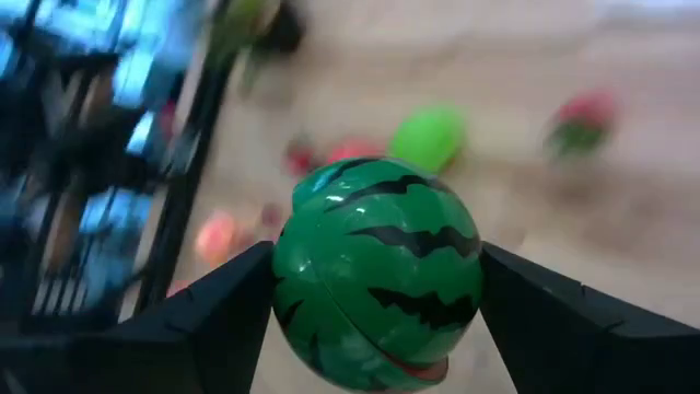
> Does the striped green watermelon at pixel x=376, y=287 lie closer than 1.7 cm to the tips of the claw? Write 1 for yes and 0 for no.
0
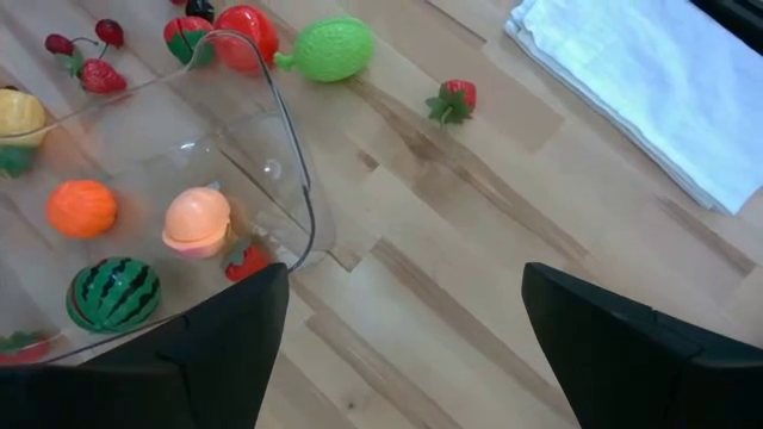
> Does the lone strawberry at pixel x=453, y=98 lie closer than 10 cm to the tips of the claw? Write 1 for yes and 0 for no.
0
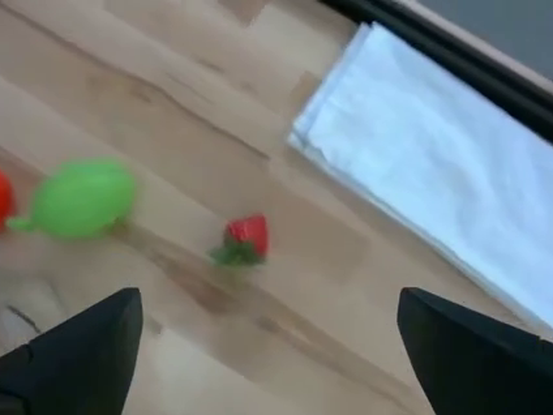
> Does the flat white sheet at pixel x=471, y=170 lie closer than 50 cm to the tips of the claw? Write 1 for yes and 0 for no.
1
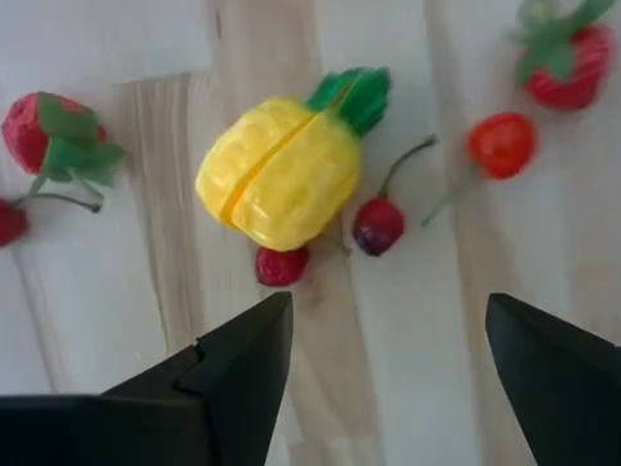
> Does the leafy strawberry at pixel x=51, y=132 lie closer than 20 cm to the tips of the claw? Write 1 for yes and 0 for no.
1
